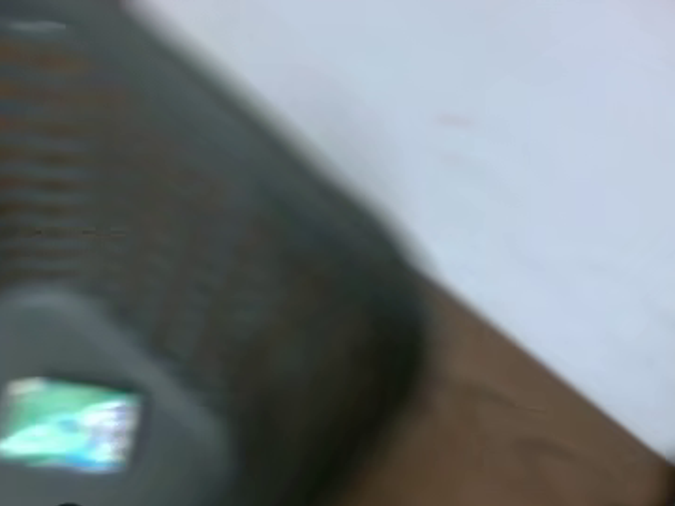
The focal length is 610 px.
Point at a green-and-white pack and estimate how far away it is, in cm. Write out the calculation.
Pixel: (64, 424)
Opposite edges: (58, 468), (69, 381)
Size in the image = √((69 − 58)² + (468 − 381)²) = 88 px
Real size ≈ 6.3 cm
Distance from the camera = focal length × real size ÷ size in the image = 610 × 6.3 ÷ 88 = 43.7 cm
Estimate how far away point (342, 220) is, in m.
0.304
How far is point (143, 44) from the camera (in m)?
0.309
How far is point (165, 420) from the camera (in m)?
0.456
